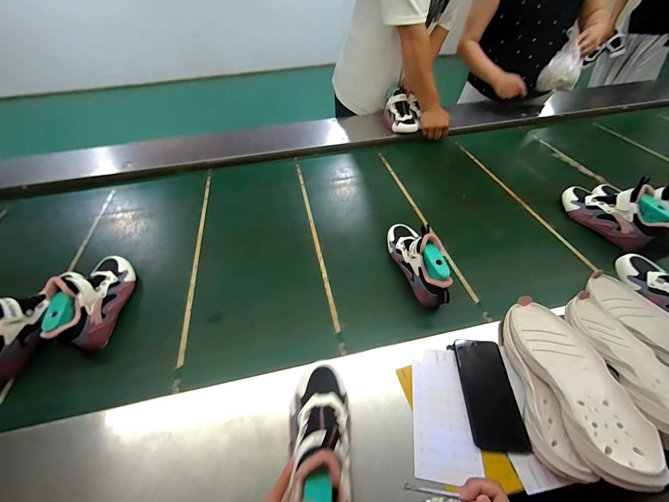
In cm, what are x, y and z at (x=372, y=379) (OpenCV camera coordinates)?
(6.6, 22.3, 49.0)

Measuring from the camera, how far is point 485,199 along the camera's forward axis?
83.1cm

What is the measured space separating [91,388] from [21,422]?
9.6cm

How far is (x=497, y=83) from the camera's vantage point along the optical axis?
111.4 cm

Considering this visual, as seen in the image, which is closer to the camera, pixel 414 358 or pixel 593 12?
pixel 414 358

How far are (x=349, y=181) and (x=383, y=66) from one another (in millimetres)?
498

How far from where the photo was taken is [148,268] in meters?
0.734

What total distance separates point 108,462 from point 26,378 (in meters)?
0.281

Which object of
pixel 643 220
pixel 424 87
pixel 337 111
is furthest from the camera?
pixel 337 111

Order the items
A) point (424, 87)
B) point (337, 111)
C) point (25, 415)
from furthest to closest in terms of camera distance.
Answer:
point (337, 111) → point (424, 87) → point (25, 415)

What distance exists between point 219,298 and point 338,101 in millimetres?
1039

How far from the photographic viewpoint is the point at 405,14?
85.7 cm

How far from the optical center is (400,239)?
677 mm

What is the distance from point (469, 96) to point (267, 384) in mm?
1462

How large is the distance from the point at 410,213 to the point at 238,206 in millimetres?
508

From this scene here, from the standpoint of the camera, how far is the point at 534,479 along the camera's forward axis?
0.387 m

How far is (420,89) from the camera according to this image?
999 millimetres

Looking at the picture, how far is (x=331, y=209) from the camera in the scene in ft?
2.785

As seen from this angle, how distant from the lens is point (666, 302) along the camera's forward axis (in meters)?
0.506

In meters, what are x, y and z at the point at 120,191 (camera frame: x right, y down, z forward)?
(-0.715, -0.199, 0.943)

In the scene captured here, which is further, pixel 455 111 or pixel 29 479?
pixel 455 111

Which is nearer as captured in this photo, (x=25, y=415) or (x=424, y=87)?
(x=25, y=415)

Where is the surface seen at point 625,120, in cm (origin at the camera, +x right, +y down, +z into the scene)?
(136.5, -61.2, 132.5)
